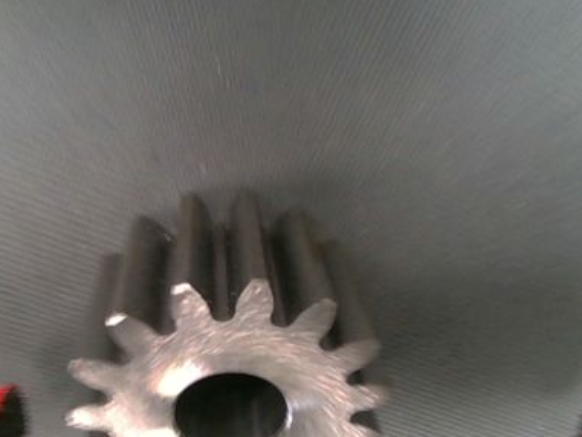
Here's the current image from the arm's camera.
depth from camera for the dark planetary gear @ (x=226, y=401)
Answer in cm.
8.2 cm

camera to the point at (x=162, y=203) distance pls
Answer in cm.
8.7 cm

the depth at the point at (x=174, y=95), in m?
0.080 m

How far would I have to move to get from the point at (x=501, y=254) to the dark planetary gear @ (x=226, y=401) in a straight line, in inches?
2.0 in

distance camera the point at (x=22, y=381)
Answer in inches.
3.9 in

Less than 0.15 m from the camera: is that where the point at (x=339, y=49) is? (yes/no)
Yes

